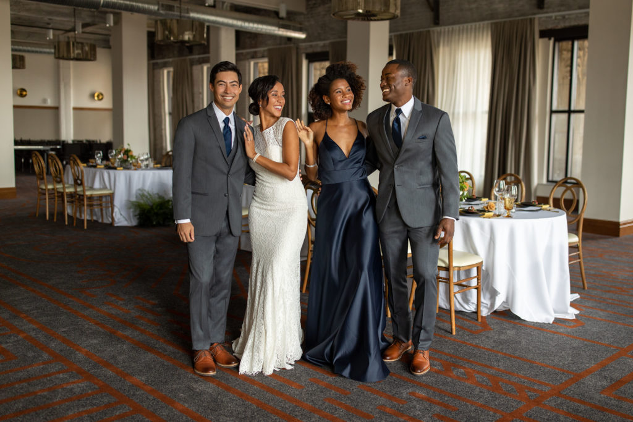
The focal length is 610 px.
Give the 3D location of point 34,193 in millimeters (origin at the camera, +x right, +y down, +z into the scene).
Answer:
(-6075, -387, 13172)

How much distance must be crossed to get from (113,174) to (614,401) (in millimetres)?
7649

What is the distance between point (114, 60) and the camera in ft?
46.3

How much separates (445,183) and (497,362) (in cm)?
120

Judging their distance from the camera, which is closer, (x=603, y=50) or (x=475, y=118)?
(x=603, y=50)

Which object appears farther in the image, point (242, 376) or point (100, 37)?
point (100, 37)

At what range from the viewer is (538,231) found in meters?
4.64

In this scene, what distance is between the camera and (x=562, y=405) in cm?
317

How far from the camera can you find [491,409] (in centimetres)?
311

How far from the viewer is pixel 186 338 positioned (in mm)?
4160

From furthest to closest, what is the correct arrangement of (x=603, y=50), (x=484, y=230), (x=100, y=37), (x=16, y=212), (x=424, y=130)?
(x=100, y=37), (x=16, y=212), (x=603, y=50), (x=484, y=230), (x=424, y=130)

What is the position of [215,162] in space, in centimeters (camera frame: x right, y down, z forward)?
(-57, -27, 346)

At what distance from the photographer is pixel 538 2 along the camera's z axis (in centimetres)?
1063

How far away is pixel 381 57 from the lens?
10.8 m

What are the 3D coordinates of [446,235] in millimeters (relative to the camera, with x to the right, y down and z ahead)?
(746, 142, 3500)

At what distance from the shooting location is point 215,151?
11.3 feet

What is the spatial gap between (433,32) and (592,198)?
5026 mm

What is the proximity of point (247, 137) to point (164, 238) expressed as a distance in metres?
5.01

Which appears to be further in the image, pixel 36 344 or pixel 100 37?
pixel 100 37

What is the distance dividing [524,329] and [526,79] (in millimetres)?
7366

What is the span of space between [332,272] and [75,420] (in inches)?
62.3

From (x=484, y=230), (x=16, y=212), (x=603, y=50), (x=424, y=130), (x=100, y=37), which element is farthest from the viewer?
(x=100, y=37)

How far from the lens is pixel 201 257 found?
3533 millimetres
